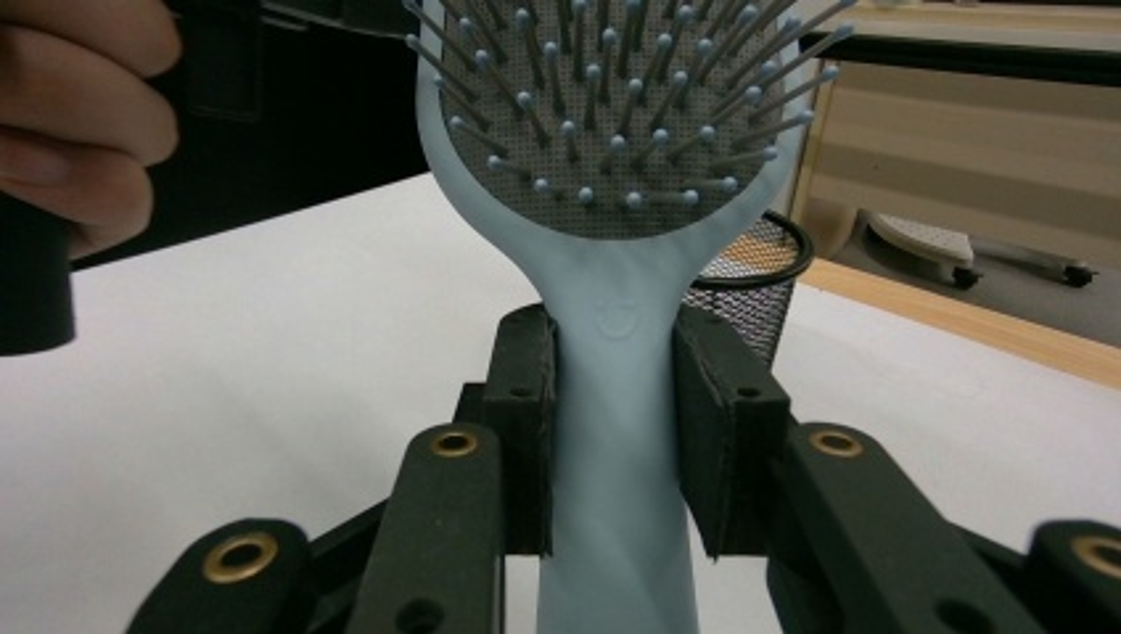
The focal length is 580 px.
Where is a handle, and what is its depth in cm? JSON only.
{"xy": [35, 310], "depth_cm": 13.6}
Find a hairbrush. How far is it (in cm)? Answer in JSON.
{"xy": [612, 112], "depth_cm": 8.9}
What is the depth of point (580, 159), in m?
0.090
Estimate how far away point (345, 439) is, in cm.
27.5
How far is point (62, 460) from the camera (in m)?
0.259
